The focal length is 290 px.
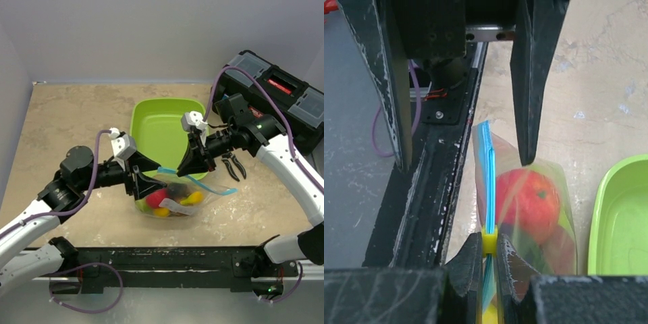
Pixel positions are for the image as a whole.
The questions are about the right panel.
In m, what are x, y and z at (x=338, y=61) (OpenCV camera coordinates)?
(-0.328, -0.224, 0.660)

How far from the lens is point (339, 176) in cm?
52.1

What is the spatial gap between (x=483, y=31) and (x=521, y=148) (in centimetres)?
8.0

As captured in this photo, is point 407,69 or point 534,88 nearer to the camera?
point 534,88

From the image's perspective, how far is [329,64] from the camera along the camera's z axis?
66.1 cm

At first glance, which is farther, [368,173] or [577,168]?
[368,173]

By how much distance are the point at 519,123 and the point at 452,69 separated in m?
0.39

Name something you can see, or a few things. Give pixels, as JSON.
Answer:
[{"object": "red apple", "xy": [528, 196]}]

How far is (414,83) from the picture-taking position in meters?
0.56

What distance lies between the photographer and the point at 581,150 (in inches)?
17.65

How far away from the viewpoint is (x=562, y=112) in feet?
1.59

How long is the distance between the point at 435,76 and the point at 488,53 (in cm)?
13.3

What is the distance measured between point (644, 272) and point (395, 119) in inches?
14.12

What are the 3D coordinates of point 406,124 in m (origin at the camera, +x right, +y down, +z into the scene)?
(-0.041, -0.019, 0.151)

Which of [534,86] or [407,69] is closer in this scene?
[534,86]

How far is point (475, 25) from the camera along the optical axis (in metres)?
0.18

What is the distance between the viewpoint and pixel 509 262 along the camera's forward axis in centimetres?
9.6

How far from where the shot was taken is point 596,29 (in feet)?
1.79
